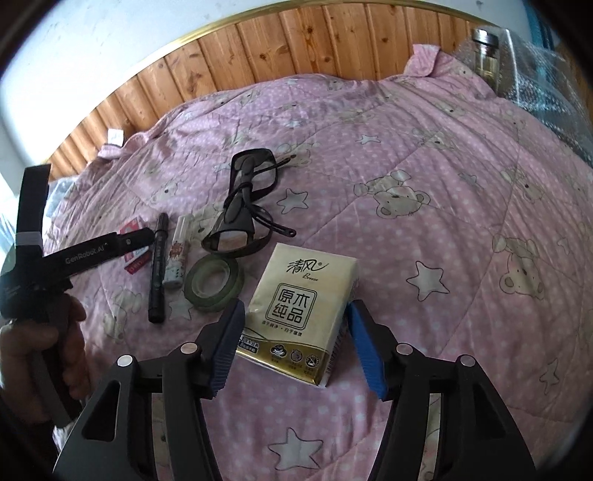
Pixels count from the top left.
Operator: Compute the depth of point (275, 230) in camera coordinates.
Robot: Roughly 0.175 meters from the viewpoint.
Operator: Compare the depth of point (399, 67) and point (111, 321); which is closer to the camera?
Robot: Point (111, 321), I think.
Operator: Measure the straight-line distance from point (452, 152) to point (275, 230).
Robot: Roughly 0.219 meters.
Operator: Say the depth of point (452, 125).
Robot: 0.232 meters.
